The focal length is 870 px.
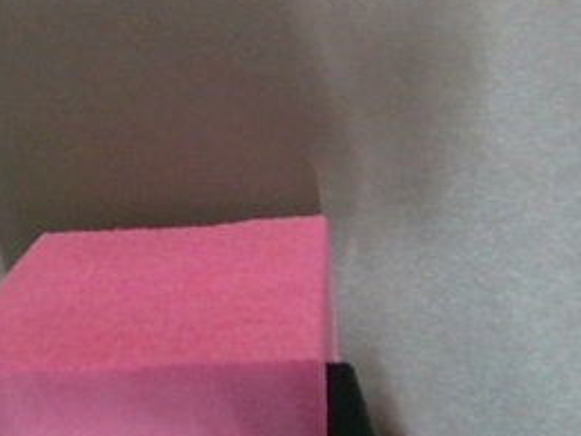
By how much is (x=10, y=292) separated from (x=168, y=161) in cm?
4.5

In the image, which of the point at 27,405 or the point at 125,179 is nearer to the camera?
the point at 27,405

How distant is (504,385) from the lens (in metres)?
0.196

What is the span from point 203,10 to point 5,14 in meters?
0.042

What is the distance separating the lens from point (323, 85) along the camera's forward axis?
173 mm

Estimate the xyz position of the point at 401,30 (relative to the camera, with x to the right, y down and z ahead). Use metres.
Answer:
(0.021, -0.037, 0.167)

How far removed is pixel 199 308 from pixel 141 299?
0.011 metres

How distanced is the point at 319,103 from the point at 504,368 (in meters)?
0.071

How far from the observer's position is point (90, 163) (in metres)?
0.182

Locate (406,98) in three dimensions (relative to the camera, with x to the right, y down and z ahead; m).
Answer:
(0.023, -0.024, 0.173)

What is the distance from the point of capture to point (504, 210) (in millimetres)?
181

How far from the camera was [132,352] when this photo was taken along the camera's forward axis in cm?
13.2

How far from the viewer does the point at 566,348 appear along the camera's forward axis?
0.629 ft

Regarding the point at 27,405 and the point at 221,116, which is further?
the point at 221,116

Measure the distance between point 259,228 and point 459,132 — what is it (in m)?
0.044

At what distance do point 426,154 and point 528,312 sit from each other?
41 millimetres

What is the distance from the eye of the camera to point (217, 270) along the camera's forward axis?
158 millimetres

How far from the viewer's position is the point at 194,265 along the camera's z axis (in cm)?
15.9

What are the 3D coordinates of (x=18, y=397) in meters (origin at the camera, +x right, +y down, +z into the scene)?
(-0.040, 0.026, 0.129)

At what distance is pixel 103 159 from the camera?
181 millimetres
